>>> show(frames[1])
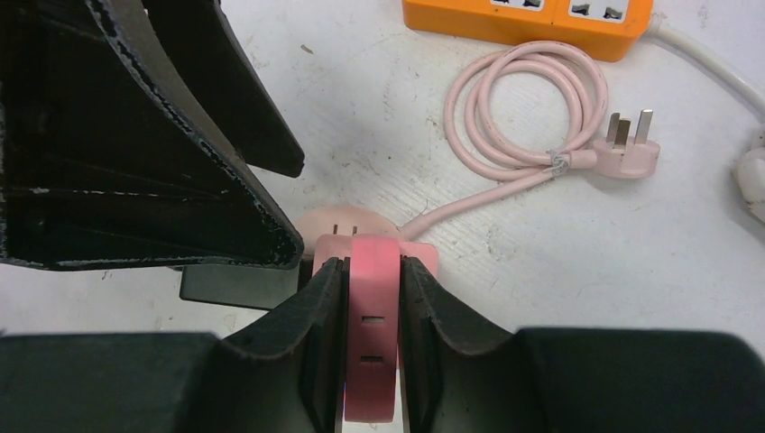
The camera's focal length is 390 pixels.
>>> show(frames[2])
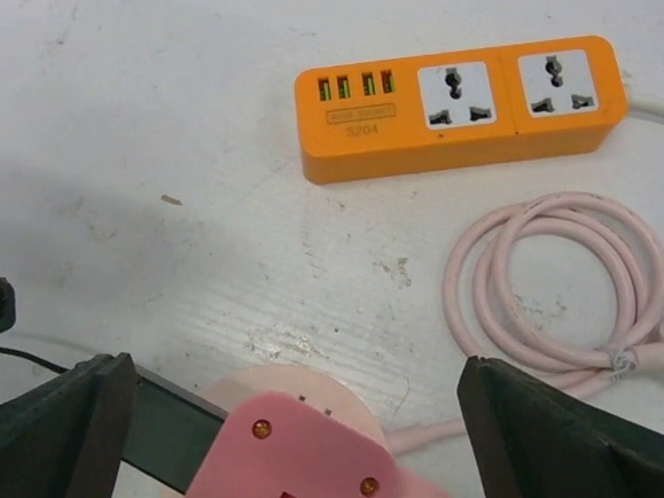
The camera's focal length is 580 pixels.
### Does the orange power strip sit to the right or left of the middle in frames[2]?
right

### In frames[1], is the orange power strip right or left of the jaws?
right

